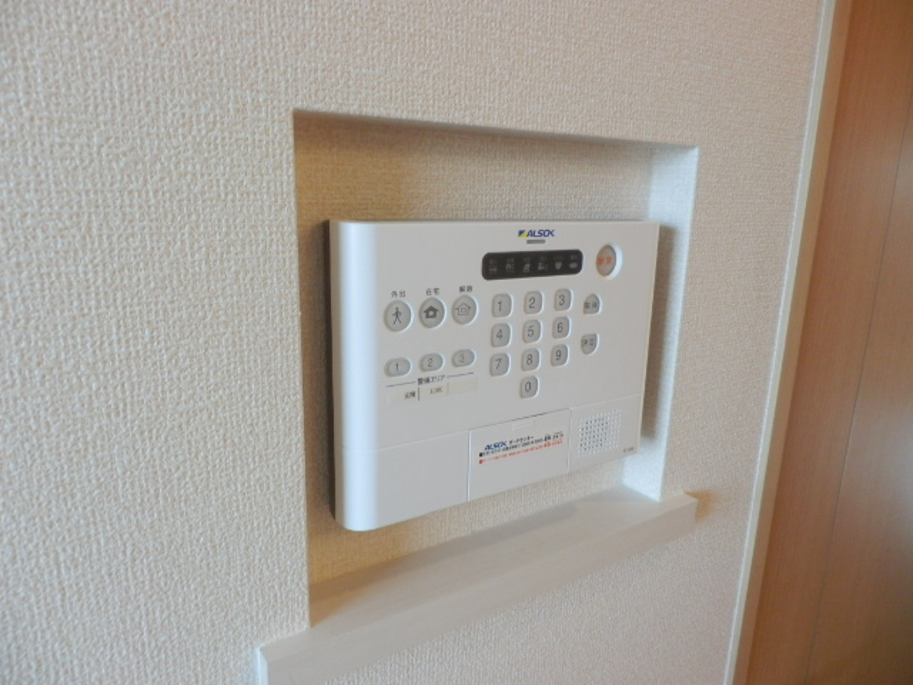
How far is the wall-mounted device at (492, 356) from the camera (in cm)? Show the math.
Opposite edges: (331, 374), (646, 374)
Real size ≈ 18.9 cm
Size in pixels = 646 - 331 = 315 px
Focal length ≈ 630 px
Depth = focal length · real size / size in pixels = 630 · 18.9 / 315 = 37.8 cm
